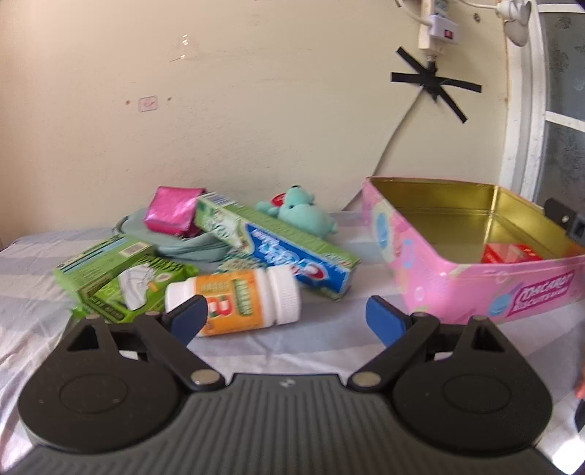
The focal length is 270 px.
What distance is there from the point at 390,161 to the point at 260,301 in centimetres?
39.2

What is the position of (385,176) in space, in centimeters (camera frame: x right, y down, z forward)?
(18.8, -11.0, 48.5)

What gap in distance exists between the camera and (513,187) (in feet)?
1.585

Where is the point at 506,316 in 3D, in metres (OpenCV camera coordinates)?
(0.221, 0.082, 0.197)

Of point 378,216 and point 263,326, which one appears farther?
point 378,216

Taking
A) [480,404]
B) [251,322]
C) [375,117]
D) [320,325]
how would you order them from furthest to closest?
[375,117] → [320,325] → [251,322] → [480,404]

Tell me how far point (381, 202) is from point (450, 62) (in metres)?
0.369

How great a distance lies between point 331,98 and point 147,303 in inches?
15.86

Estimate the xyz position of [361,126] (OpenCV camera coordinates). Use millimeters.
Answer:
(132, -189, 440)

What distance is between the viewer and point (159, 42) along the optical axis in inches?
13.05

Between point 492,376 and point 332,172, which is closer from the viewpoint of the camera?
point 492,376

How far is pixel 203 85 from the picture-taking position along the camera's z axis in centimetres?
37.9

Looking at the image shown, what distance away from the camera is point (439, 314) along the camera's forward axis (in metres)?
0.200

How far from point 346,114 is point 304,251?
0.290 m

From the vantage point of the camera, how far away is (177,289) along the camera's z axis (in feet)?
0.681

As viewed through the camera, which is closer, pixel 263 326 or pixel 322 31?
pixel 263 326

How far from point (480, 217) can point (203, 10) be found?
2.100 ft

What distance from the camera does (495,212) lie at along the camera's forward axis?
1.460 ft

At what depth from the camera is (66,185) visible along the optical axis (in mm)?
411

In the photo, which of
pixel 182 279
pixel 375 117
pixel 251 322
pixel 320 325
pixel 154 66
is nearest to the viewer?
pixel 251 322

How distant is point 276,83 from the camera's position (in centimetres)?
39.3

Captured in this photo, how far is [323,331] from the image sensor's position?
0.227m

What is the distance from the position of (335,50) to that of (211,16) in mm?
214
